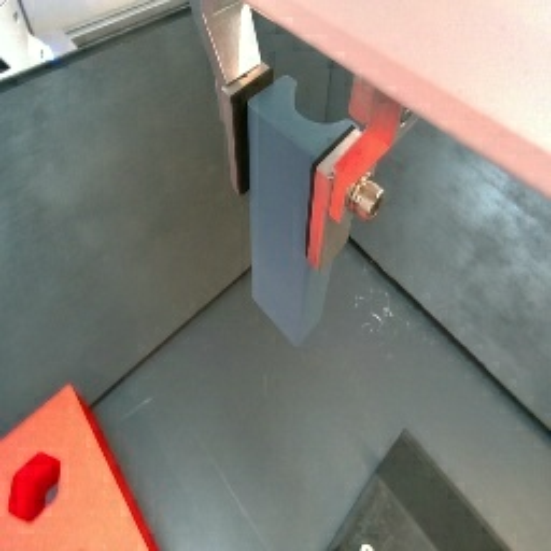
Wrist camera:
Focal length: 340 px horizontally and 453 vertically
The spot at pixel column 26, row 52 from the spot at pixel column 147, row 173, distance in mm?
227 mm.
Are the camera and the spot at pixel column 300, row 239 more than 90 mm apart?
Yes.
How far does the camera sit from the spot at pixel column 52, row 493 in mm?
269 mm.
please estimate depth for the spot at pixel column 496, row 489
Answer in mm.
302 mm.
